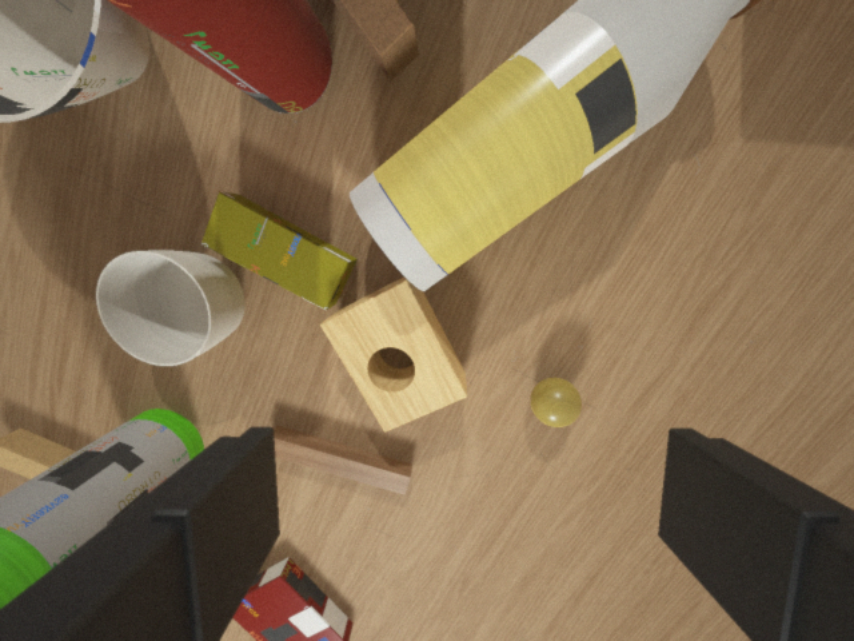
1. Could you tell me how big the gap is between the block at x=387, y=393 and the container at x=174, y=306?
6.0 centimetres
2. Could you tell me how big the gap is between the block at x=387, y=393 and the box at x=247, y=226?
0.4 centimetres
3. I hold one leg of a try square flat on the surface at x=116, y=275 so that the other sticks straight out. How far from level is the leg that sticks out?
2 deg
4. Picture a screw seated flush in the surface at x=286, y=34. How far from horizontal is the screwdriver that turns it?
0 deg
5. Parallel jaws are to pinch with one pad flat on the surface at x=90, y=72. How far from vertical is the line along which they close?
66 deg
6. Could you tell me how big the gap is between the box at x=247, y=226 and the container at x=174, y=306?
0.9 centimetres
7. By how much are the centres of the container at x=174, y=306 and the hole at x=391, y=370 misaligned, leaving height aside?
13.7 centimetres
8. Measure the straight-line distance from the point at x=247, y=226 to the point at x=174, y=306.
8.8 centimetres
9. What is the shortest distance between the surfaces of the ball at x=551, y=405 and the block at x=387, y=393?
4.3 centimetres
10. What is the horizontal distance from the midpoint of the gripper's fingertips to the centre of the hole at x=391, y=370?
4.4 centimetres
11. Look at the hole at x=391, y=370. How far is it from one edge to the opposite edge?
2.8 centimetres
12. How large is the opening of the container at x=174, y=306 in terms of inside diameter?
6.4 centimetres
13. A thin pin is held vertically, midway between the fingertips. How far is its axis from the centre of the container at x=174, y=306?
17.0 centimetres
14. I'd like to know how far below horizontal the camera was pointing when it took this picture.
75 deg
